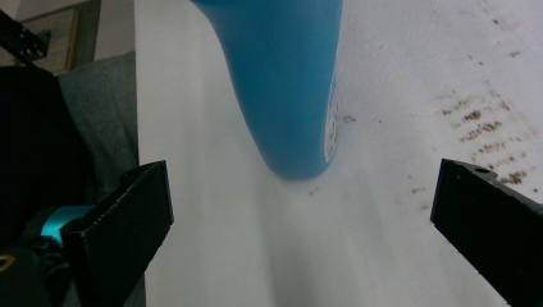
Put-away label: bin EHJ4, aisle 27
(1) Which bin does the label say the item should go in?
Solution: Bin EHJ4
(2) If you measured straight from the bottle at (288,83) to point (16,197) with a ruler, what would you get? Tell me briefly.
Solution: Just about 25.2 cm.
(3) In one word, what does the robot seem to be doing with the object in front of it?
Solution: Grasping
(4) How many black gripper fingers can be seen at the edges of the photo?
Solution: Two
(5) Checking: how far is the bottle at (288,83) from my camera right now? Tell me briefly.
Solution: About 10.4 cm.
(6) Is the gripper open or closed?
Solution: It is open
